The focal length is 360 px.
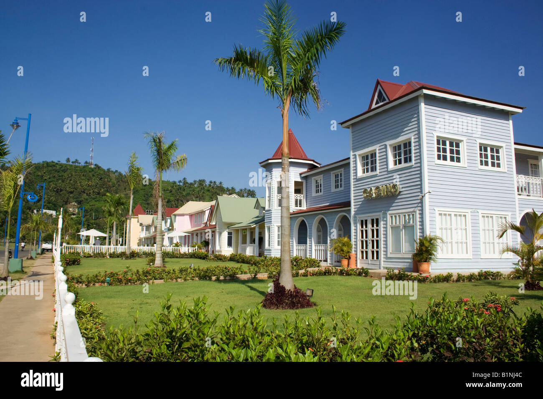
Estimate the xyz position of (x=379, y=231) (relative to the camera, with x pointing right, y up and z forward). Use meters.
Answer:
(5.07, -1.49, 17.09)

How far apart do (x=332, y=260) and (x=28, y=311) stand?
15.3 meters

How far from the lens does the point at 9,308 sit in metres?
9.40

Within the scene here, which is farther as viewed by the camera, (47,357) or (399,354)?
(47,357)

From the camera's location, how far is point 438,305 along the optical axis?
526 centimetres

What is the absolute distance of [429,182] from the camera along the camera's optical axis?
1465 centimetres

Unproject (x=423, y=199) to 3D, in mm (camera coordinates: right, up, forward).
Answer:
(6103, 8, 14539)

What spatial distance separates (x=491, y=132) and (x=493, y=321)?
14.7 m

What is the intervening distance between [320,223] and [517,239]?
11762 millimetres

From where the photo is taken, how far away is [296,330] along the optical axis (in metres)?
4.13

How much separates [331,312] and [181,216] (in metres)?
49.6

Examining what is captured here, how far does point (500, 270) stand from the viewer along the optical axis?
15891mm

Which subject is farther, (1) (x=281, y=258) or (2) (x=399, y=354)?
(1) (x=281, y=258)

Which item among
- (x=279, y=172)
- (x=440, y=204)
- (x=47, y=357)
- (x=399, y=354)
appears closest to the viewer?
(x=399, y=354)

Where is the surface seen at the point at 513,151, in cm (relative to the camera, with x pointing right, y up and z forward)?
(1139, 225, 1706)

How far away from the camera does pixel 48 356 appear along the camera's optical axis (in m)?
5.32

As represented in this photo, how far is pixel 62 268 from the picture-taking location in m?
9.73

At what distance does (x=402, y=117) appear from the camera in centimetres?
1608

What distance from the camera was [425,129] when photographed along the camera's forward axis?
49.0 feet

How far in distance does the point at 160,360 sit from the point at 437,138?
14940 mm

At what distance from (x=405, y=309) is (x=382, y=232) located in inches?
346

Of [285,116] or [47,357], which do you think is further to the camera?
[285,116]

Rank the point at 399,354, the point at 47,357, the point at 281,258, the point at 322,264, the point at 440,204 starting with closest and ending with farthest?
the point at 399,354, the point at 47,357, the point at 281,258, the point at 440,204, the point at 322,264
